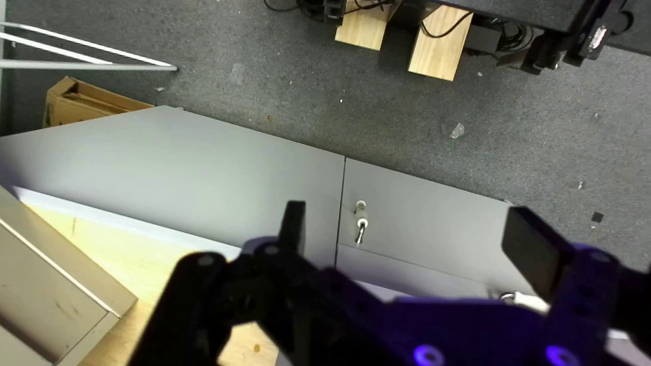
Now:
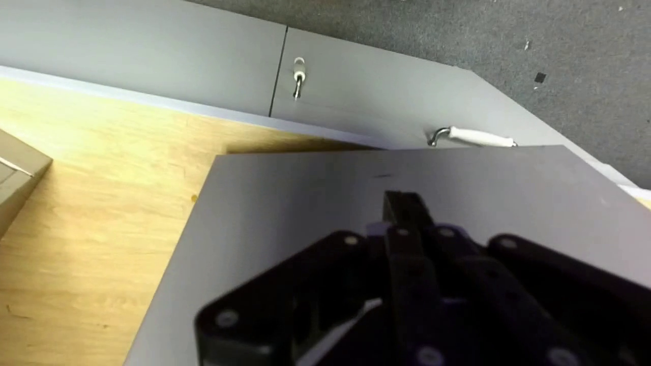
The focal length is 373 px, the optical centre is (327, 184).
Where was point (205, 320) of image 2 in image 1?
on the gripper
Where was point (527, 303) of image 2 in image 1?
on the gripper
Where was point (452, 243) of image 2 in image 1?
on the gripper
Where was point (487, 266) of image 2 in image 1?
on the gripper
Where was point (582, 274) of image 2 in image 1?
on the gripper
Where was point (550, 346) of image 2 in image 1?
on the gripper
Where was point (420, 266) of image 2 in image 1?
on the gripper
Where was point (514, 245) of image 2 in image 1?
on the gripper
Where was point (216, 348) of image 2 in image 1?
on the gripper
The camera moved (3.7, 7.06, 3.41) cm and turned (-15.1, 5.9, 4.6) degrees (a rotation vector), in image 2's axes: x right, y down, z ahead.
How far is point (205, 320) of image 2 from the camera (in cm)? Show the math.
In image 1: it moves with the camera, so can't triangulate
Depth: about 8.7 cm
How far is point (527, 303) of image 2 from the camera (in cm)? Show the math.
In image 1: it moves with the camera, so can't triangulate
Depth: about 8.5 cm
